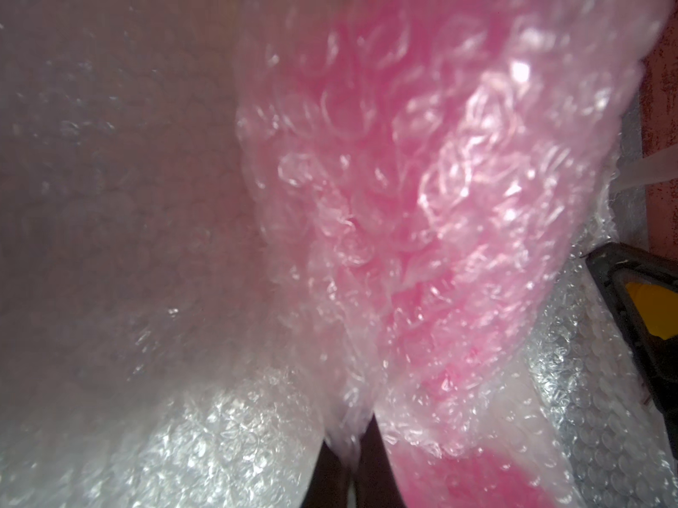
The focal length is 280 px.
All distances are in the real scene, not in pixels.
Q: Judging from the image, how far is pixel [607, 454] from pixel [580, 352]? Roughly is fine. Tell me briefly.
A: Straight line: 51mm.
Q: i need the depth for pixel [205, 486]
Roughly is fine. Tell me briefly.
A: I'd say 127mm.
Q: I want to know how far pixel [607, 454] is from the camera. Roughly is fine. Tell me briefly.
A: The camera is 149mm from pixel [607, 454].
Q: Depth to pixel [20, 110], please. Roughly is fine. Tell me briefly.
A: It's about 104mm away.
Q: Depth of pixel [51, 216] from the viewer? Roughly is fine. Tell me briefly.
A: Roughly 107mm.
Q: I'd like to know the distance between pixel [20, 110] and pixel [109, 218]. Roughly is fine. Tell me briefly.
A: Around 42mm.
